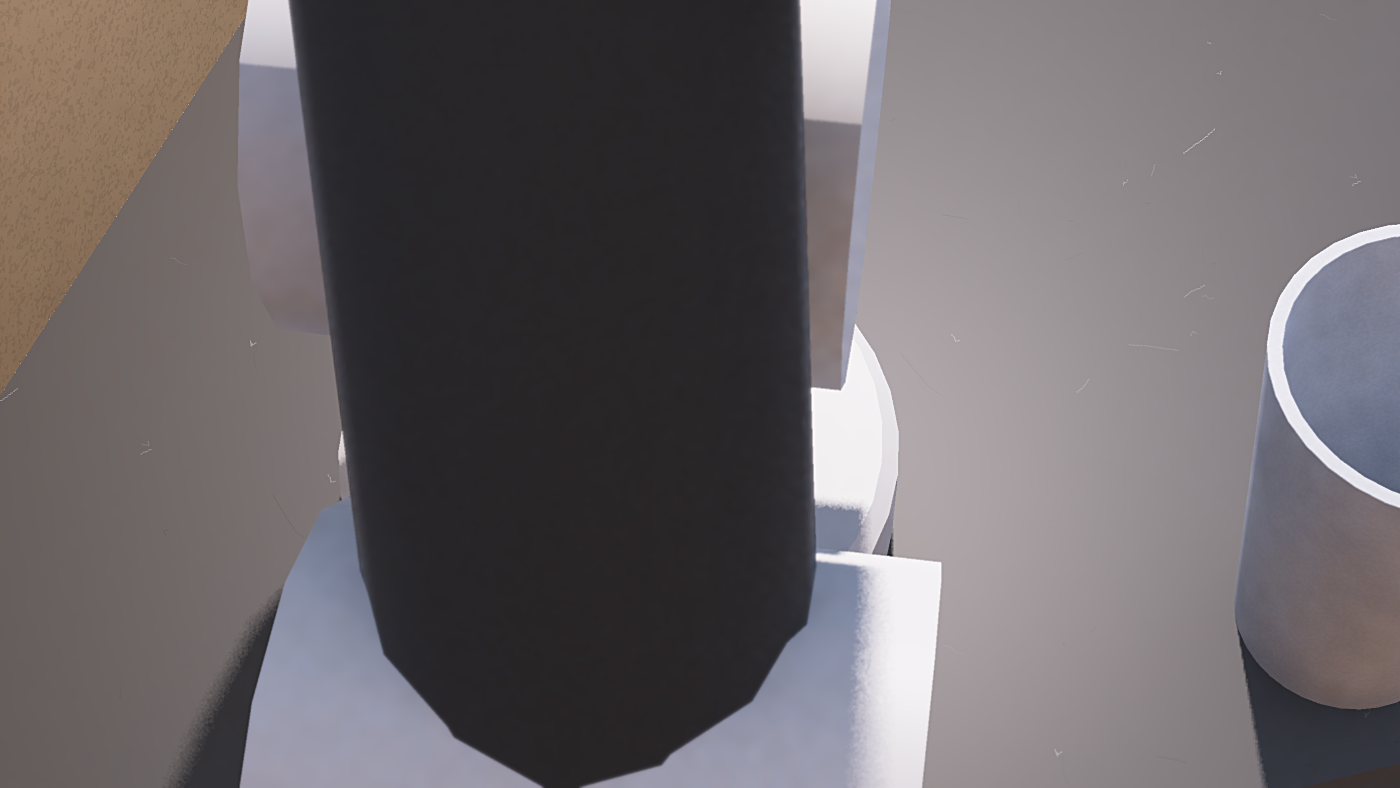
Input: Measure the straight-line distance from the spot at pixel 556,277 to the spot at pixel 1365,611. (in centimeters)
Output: 24.0 cm.
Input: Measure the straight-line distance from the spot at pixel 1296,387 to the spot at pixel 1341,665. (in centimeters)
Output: 6.4 cm.
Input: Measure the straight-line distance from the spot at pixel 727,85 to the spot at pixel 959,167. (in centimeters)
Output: 31.4 cm.
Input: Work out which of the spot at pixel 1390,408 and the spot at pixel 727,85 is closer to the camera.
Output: The spot at pixel 727,85.
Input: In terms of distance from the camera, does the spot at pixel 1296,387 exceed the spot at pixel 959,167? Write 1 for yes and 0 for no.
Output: 0
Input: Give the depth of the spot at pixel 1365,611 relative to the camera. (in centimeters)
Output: 50.9 cm.
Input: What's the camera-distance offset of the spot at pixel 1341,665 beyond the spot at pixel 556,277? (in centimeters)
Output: 19.2 cm.
